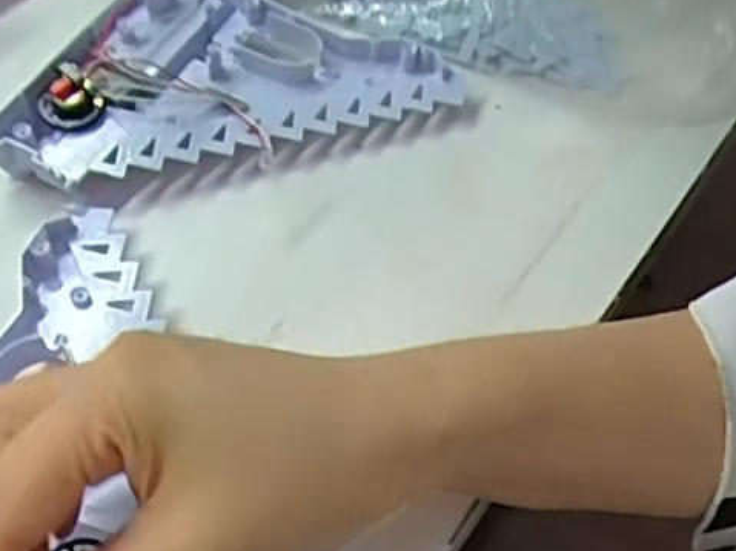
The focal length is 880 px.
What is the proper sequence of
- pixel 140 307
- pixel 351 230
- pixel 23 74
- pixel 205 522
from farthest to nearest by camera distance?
1. pixel 23 74
2. pixel 351 230
3. pixel 140 307
4. pixel 205 522

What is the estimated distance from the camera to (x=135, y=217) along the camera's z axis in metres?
0.357

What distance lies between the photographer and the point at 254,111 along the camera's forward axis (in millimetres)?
376

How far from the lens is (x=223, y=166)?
0.370m

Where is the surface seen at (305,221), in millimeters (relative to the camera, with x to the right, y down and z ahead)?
(-26, -22, 365)

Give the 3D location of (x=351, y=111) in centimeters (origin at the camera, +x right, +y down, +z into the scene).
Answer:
(-0.7, -7.1, 38.2)

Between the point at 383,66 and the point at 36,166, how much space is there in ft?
0.503

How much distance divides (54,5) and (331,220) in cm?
19.6

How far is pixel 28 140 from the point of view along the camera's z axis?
35.3 cm

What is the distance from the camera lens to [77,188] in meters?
0.353

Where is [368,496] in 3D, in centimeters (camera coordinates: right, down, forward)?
(0.0, 5.7, 22.8)

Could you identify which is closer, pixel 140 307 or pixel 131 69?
pixel 140 307

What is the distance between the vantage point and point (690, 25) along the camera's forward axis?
0.388 meters

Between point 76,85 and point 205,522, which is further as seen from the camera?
point 76,85

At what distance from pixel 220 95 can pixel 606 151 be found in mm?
170

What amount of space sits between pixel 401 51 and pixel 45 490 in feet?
0.838

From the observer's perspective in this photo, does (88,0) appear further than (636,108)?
Yes

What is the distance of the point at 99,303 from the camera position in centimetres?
32.6

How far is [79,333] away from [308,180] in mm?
112

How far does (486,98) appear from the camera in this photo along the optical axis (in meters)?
0.397

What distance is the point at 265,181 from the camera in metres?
0.372

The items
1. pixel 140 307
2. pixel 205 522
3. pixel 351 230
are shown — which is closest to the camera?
pixel 205 522

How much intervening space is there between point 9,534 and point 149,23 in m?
0.256
